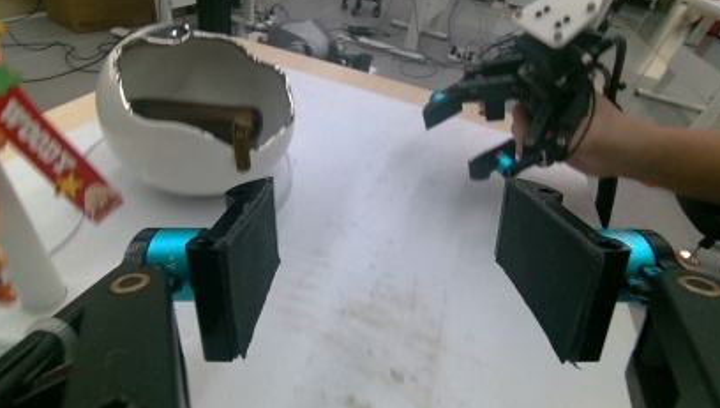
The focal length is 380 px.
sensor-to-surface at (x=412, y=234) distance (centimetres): 32.1
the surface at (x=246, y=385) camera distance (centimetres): 20.5
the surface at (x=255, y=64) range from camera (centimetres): 31.6
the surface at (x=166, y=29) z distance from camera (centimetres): 26.3
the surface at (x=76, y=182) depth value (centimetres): 16.9
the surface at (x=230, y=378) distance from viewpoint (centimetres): 20.6
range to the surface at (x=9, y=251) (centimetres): 17.9
